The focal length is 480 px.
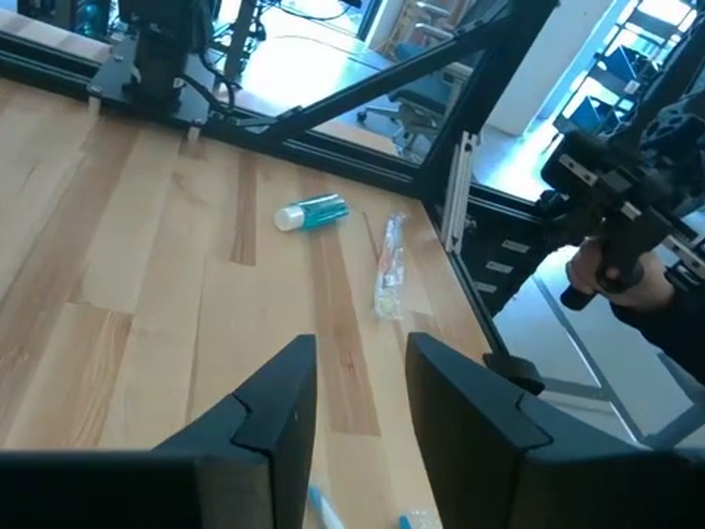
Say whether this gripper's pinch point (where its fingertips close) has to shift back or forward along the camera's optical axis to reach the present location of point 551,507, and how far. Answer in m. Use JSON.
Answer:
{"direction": "back", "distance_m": 0.056}

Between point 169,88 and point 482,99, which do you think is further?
point 482,99

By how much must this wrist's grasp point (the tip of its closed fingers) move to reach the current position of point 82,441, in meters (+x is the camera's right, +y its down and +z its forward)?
(-0.148, 0.075, 0.135)

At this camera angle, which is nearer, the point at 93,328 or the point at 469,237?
the point at 93,328

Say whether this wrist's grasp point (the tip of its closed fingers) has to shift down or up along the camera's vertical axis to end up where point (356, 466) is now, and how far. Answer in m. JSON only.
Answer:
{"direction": "down", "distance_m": 0.110}

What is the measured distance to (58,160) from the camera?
16.10 inches

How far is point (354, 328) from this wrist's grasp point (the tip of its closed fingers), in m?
0.30

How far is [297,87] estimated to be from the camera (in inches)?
114.97

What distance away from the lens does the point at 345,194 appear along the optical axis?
58.2cm

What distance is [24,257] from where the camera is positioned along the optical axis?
316 mm

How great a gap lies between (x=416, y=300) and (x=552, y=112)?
4301 millimetres

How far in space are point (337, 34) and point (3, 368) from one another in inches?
155.23

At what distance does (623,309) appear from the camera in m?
0.48

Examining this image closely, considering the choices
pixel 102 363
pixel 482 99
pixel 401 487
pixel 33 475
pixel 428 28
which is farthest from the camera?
pixel 428 28

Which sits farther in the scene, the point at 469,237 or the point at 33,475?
the point at 469,237

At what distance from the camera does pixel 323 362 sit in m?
0.36

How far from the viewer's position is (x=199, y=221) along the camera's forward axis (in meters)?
0.43

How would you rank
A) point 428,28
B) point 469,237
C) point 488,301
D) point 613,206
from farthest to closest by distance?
point 428,28 > point 488,301 > point 469,237 > point 613,206

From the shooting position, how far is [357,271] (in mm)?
469

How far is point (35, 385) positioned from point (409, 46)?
299.0cm

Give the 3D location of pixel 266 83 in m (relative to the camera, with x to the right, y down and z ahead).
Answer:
(-0.509, -1.070, 2.785)

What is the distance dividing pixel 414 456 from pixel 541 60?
4246mm

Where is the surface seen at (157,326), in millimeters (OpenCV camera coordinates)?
(-135, 43, 321)

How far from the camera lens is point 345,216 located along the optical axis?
54.1 cm

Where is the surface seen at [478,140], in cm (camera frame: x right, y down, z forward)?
(15.5, -15.4, 60.1)

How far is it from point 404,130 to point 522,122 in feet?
6.71

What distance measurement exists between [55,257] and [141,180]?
135mm
